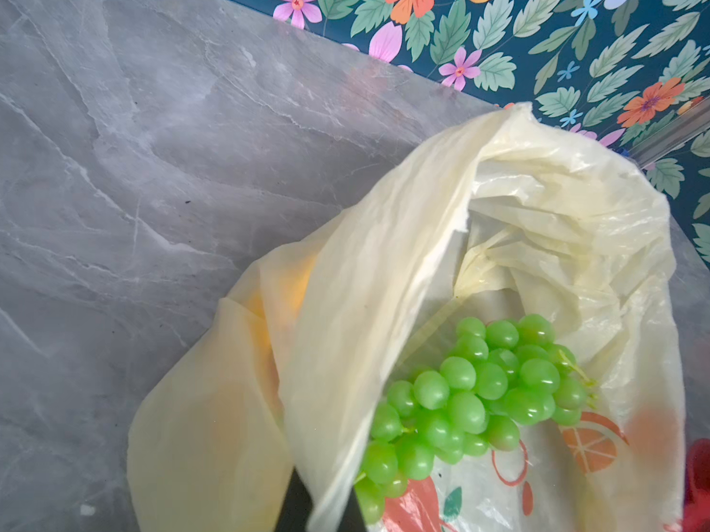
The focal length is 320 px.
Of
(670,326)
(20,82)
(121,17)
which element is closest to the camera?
(20,82)

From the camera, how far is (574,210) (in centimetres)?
20.6

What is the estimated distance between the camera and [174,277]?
17.7cm

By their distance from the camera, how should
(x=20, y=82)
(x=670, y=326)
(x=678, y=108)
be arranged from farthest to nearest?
(x=678, y=108) > (x=670, y=326) > (x=20, y=82)

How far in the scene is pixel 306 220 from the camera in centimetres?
23.8

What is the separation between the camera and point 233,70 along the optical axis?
0.28m

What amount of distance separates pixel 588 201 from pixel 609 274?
0.185 ft

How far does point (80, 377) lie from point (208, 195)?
120 mm

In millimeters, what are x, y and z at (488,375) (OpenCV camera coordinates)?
(72, 56, 183)

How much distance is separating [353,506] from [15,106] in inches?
10.66

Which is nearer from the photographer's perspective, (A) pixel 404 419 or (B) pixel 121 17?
(A) pixel 404 419

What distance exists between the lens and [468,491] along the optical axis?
20.3cm

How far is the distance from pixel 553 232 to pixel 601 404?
112 mm

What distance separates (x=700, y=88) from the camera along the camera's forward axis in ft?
1.95

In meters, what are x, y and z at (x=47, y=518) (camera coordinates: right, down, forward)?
(-0.121, 0.093, 0.116)

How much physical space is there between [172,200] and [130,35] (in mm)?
155

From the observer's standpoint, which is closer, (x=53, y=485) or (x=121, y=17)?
(x=53, y=485)

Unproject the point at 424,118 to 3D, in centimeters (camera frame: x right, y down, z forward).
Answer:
(8.0, -16.3, 38.7)

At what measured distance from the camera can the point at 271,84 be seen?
291mm

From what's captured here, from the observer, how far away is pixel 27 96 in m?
0.18

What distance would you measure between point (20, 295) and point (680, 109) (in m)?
0.92

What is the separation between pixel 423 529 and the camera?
0.18 metres
